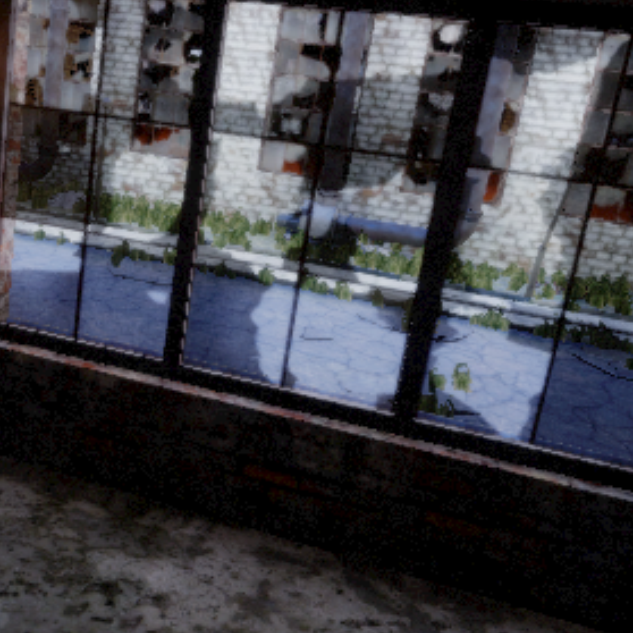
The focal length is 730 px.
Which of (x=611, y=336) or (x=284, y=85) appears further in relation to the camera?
(x=284, y=85)

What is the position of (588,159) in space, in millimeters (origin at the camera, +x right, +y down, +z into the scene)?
(12994, -7899, 38465)

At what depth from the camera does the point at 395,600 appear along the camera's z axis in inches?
151

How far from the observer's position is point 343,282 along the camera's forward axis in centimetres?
1531

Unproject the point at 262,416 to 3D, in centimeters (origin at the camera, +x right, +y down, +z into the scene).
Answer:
(-32, 53, 398)

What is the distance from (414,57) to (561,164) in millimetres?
5180

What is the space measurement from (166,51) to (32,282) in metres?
30.8

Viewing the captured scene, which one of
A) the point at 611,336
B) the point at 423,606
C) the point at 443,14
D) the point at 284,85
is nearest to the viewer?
the point at 443,14

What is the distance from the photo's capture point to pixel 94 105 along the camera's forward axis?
2339 cm

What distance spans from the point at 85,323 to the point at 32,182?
619 inches

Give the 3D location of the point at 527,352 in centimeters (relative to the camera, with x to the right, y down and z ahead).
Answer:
(358, 58, 1382)

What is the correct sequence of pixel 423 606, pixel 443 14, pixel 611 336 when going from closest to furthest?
pixel 443 14
pixel 423 606
pixel 611 336

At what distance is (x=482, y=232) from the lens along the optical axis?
896 inches

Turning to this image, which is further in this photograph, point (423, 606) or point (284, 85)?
point (284, 85)

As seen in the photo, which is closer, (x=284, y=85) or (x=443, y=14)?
(x=443, y=14)

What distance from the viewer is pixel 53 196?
21.6m

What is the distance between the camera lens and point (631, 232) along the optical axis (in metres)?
22.2

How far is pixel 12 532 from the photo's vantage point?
142 inches

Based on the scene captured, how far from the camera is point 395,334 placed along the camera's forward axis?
1346 cm

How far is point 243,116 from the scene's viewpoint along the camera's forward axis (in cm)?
2285

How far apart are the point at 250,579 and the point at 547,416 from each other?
7764 millimetres

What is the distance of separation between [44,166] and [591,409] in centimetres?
1841

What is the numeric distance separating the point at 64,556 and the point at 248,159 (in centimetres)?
2065
